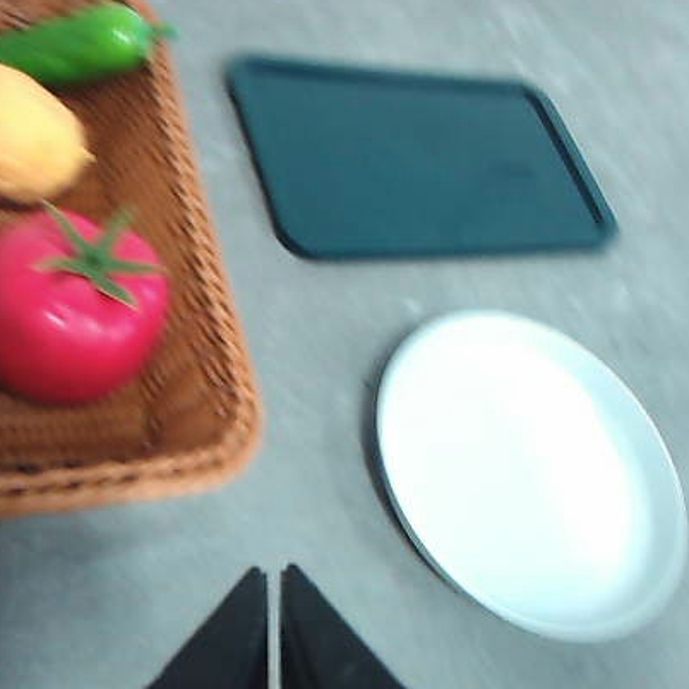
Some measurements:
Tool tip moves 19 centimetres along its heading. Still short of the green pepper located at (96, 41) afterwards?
yes
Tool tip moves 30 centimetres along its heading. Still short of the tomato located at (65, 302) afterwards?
no
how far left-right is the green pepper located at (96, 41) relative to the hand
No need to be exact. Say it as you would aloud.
left: nine centimetres
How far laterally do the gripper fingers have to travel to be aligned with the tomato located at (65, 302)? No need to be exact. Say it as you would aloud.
left: eight centimetres
